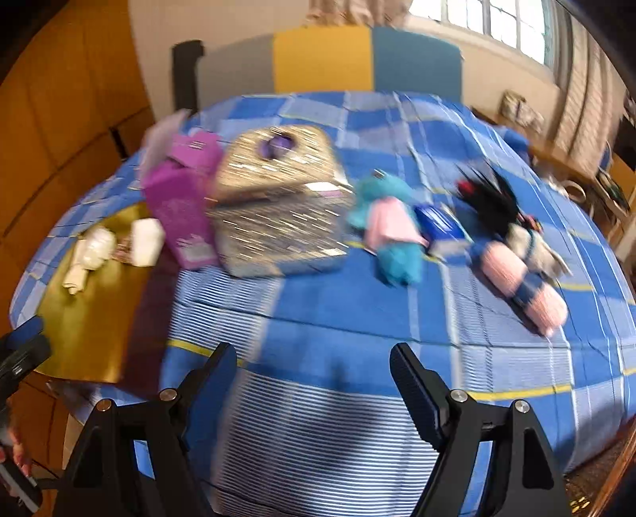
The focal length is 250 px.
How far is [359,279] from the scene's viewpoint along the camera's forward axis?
0.240 m

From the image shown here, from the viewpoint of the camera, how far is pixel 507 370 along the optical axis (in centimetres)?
16.1

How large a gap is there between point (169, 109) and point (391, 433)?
170.0 cm

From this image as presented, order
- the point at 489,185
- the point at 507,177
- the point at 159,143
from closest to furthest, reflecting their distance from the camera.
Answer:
the point at 159,143, the point at 489,185, the point at 507,177

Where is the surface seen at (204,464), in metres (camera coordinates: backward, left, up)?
(-0.133, 0.083, -0.143)

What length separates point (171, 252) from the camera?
23.2cm

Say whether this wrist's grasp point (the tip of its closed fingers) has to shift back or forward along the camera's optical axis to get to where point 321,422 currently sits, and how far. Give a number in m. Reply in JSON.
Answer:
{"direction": "forward", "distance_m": 0.026}

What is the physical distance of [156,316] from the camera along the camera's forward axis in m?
0.190

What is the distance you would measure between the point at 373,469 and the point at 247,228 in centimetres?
20.8

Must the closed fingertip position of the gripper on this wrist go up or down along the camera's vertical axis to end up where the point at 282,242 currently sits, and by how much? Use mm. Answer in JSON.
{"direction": "up", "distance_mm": 66}

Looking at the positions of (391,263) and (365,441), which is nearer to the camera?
(365,441)

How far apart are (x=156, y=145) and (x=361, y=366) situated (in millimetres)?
271

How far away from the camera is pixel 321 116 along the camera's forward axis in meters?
0.581

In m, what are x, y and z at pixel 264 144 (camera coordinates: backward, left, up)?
(-0.218, 0.048, 0.135)

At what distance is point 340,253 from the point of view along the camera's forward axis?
0.731ft

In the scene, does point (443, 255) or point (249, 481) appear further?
point (443, 255)

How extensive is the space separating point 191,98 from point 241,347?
1245 millimetres

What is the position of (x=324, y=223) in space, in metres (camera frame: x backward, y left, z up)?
(-0.194, -0.010, 0.044)

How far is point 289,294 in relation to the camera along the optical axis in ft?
0.758

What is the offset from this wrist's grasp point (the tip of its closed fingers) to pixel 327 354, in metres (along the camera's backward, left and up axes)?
(-0.061, -0.011, -0.025)

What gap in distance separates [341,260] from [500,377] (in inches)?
7.54

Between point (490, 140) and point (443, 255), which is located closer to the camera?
point (443, 255)

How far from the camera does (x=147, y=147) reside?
0.157 m

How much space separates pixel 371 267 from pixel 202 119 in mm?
830

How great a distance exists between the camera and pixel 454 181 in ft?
1.179

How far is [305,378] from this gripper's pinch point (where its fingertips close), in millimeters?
64

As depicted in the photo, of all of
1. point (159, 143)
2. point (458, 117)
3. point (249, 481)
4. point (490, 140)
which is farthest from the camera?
point (458, 117)
